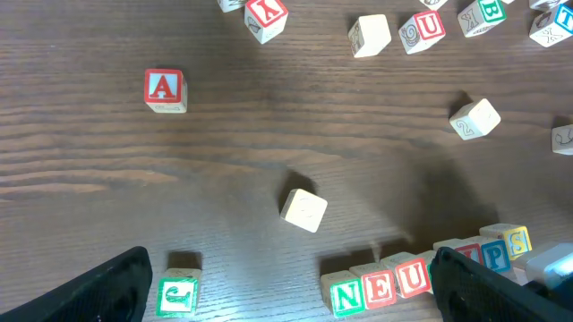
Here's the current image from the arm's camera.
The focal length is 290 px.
If the plain-faced cube @ x=304, y=208 is going to bump into the green-lettered cube @ x=177, y=296 by moving sideways, it has to move which way in the picture, right or left? Left
If you widened the canvas to add room next to the plain-faced cube @ x=304, y=208 on the side away from the green-lettered cube @ x=177, y=296, which edge would you extend, left or right? Right
